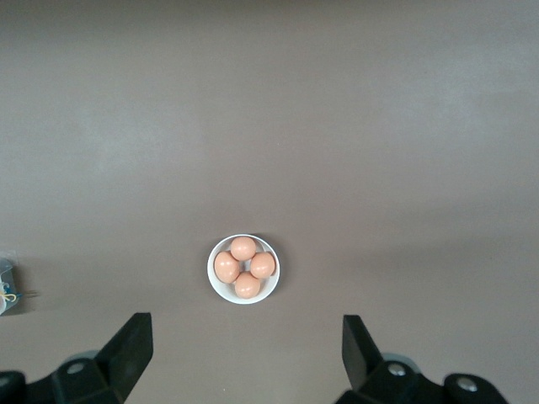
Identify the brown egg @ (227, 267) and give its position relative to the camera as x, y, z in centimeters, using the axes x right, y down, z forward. -7.1, 10.4, 53.2
